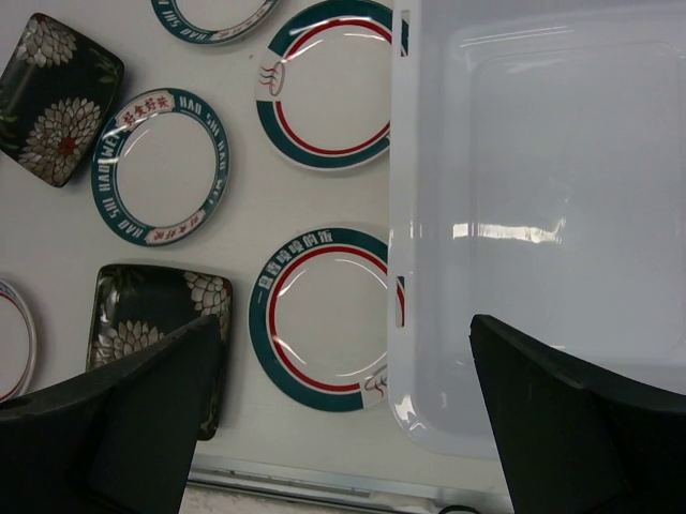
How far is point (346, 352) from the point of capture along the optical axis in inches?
18.29

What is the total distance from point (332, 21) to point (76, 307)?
489 mm

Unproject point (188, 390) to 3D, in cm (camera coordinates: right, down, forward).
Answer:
(-4.6, 3.7, 12.0)

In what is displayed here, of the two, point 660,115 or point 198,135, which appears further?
point 198,135

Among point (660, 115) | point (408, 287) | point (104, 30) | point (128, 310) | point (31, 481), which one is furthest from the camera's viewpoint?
point (104, 30)

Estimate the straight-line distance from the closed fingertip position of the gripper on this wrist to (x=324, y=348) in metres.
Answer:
0.332

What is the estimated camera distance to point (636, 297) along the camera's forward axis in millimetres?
397

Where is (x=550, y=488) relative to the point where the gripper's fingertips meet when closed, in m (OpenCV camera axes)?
(0.047, 0.028, -0.056)

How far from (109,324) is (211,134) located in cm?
26.9

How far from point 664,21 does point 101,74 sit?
652 mm

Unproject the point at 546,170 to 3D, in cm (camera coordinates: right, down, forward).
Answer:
(20.0, -9.0, 42.3)

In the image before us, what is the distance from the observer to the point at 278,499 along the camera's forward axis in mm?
469

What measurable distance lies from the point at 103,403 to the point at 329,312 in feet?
1.293

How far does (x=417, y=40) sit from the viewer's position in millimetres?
320

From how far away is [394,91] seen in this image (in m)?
0.322

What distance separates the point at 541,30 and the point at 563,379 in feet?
1.491

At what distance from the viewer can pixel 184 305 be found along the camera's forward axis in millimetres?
504

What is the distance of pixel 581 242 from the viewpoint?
0.413m

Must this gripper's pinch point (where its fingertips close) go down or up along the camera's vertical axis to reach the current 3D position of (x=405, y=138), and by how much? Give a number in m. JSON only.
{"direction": "up", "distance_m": 0.115}

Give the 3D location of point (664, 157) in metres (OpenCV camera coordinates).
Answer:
(0.302, -0.098, 0.398)

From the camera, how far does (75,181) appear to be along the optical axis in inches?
22.47

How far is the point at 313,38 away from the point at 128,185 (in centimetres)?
30.2

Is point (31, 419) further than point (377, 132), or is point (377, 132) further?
point (377, 132)

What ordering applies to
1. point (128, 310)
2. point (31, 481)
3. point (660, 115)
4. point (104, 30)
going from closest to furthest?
point (31, 481) < point (660, 115) < point (128, 310) < point (104, 30)

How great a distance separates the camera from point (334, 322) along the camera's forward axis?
0.470 metres

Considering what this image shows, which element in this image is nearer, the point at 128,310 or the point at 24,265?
the point at 128,310

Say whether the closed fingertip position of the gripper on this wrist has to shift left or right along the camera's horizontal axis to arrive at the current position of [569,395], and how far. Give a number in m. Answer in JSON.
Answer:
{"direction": "right", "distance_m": 0.046}
